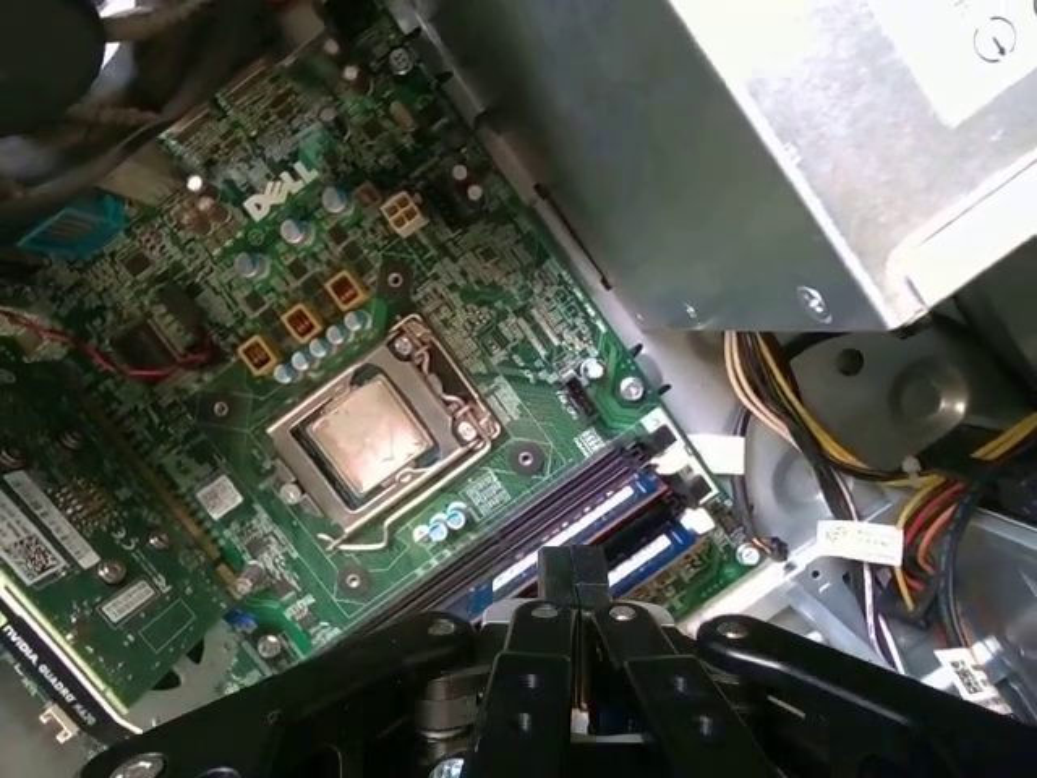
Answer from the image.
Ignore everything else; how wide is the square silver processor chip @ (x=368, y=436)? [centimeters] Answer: 3.3 centimeters
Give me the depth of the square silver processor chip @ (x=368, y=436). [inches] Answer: 8.5 inches
